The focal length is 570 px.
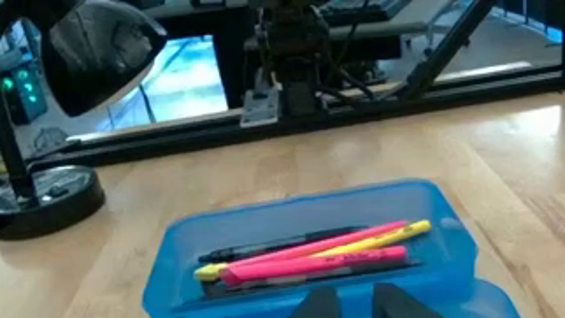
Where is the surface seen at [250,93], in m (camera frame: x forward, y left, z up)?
(0.900, 0.050, 0.099)

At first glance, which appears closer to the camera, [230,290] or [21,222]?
[230,290]

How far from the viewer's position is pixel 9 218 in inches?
23.83

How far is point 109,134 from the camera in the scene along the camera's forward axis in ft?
2.890

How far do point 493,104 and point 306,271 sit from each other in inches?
18.63

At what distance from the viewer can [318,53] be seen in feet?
2.412

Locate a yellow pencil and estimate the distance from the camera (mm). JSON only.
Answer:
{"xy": [416, 231], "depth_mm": 420}

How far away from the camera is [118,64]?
0.571 metres

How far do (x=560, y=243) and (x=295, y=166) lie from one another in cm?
32.7

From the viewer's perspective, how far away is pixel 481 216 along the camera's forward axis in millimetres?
478

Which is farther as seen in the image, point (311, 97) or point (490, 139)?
point (311, 97)

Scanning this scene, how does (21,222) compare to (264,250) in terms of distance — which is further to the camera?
(21,222)

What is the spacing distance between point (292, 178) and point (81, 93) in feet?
0.776

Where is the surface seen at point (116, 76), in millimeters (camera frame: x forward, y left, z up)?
(570, 163, 80)

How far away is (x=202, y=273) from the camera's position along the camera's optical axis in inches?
16.49

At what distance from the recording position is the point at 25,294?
49.3cm

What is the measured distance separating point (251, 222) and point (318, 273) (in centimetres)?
10.0

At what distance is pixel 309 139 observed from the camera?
75.9 centimetres
